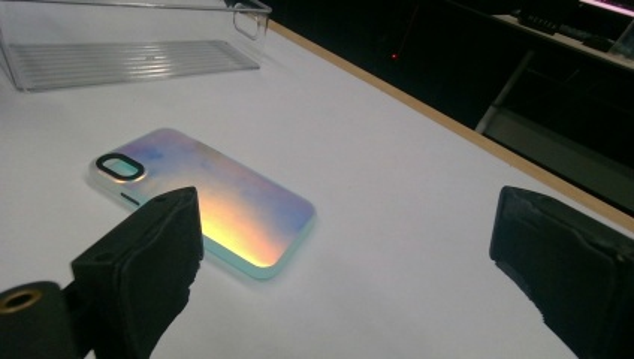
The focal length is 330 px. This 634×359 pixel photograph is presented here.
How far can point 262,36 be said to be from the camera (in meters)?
0.42

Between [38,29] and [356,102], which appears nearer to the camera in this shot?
[38,29]

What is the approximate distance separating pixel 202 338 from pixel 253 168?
0.459 feet

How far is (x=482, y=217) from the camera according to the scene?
0.30 m

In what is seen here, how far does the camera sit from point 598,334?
0.197 feet

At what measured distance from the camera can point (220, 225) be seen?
200 millimetres

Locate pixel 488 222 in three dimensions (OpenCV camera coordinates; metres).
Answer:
(0.155, 0.039, 0.293)

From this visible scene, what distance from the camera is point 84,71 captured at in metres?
0.31

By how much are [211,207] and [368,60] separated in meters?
1.81

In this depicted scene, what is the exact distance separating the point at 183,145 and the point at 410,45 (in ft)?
6.10

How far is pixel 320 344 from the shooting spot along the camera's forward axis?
17.0cm

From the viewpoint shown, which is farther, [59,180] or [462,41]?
[462,41]

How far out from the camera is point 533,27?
104.7 cm

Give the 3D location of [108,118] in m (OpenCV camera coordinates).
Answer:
(-0.173, -0.050, 0.268)

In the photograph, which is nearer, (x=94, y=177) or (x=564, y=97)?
(x=94, y=177)

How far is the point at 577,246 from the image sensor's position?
0.209 ft

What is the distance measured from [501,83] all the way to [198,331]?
1.68 meters

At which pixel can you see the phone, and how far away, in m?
(210, 195), 0.217 m

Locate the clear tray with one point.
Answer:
(127, 57)
